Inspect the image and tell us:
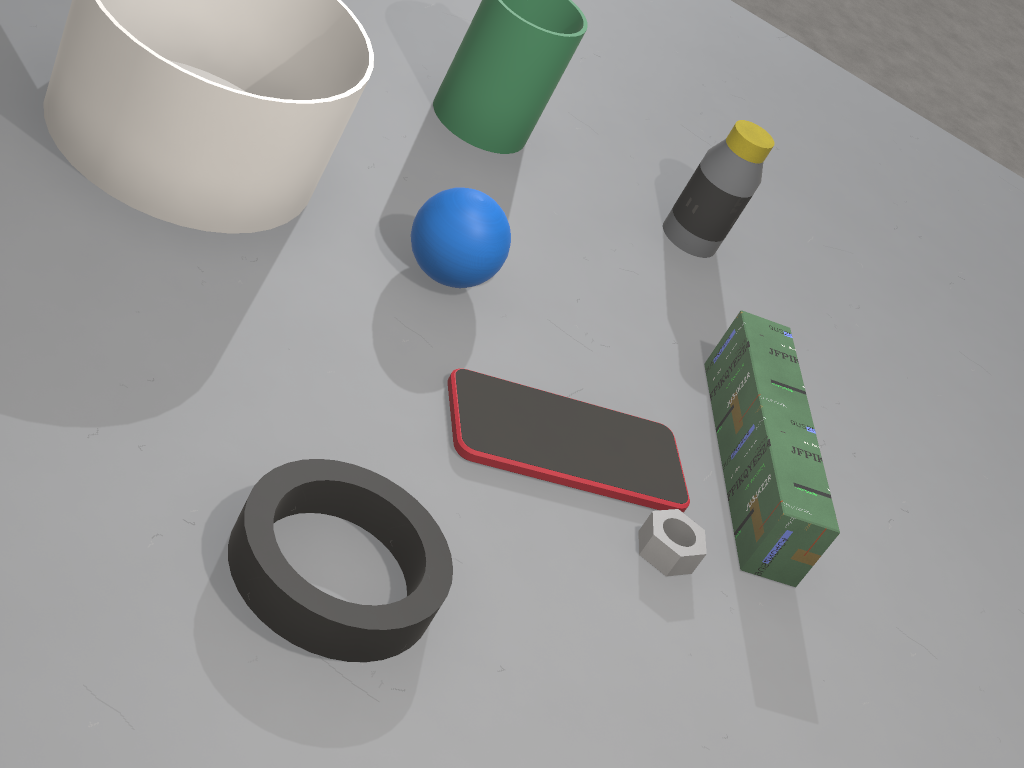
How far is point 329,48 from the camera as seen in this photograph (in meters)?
1.017

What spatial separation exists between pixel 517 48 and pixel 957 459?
39.9 centimetres

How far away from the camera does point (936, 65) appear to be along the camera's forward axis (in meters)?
4.326

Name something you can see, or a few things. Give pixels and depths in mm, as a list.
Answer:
- phone (565, 441): 934 mm

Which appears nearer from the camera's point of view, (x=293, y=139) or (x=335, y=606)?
(x=335, y=606)

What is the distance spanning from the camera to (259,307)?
91.8 centimetres

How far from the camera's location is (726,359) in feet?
3.402

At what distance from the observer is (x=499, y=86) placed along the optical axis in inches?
43.88

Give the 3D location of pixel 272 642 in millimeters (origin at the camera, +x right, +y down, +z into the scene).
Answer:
(-107, 116, 750)

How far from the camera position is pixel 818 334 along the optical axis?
1159mm

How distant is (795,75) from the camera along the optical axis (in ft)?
4.825

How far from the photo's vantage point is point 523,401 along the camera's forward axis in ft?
3.099

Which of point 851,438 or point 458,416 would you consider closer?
point 458,416

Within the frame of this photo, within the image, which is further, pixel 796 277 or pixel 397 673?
pixel 796 277

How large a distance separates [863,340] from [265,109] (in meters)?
0.487

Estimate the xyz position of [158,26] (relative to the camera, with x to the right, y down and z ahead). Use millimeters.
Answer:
(-217, -220, 1031)

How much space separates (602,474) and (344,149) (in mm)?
291

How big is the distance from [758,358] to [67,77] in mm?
430
